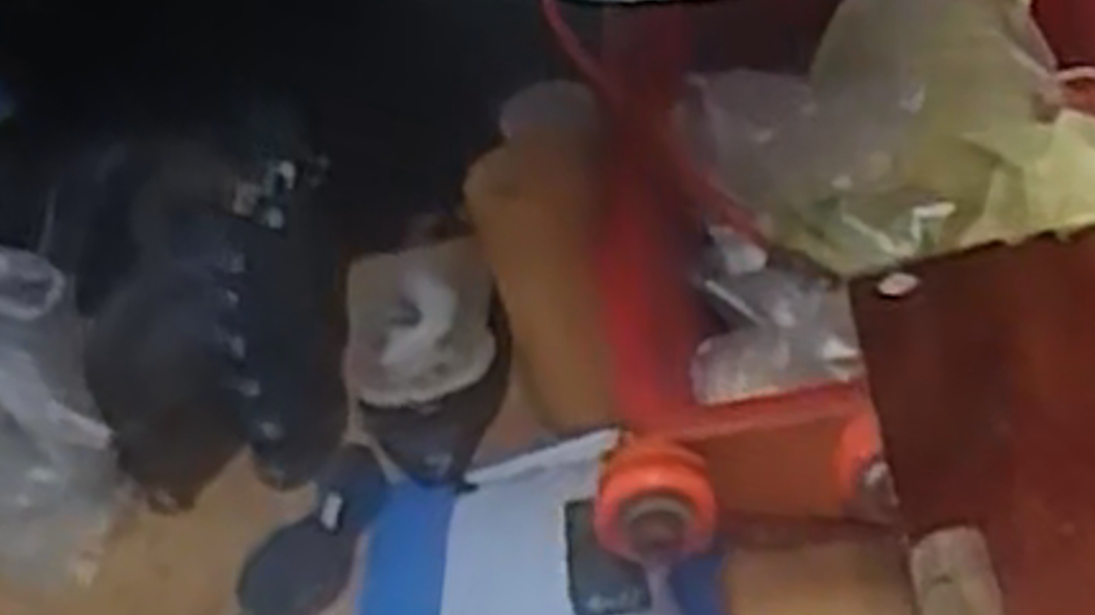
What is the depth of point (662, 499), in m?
0.941
